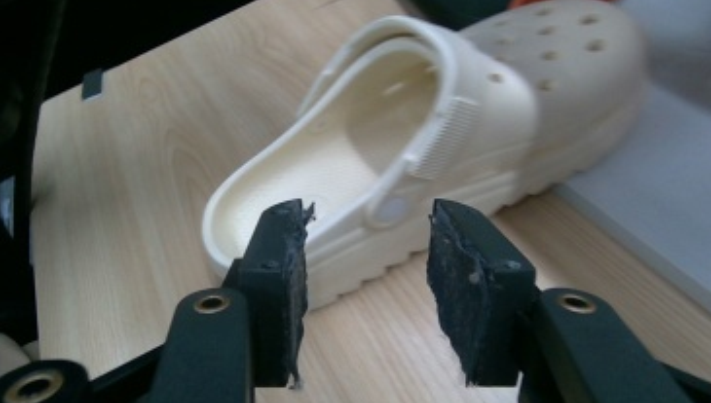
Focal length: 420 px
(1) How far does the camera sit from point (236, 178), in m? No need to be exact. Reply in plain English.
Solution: Relative to the camera, point (236, 178) sits at a depth of 0.24 meters.
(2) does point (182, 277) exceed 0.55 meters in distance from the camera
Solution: No.
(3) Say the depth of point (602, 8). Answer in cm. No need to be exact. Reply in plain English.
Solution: Point (602, 8) sits 23 centimeters from the camera.
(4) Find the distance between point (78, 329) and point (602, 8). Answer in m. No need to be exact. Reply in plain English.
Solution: Point (78, 329) and point (602, 8) are 0.36 meters apart.
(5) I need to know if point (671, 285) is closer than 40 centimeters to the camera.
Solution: Yes.
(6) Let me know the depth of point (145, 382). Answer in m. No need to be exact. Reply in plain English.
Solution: Looking through the camera, point (145, 382) is about 0.06 meters away.
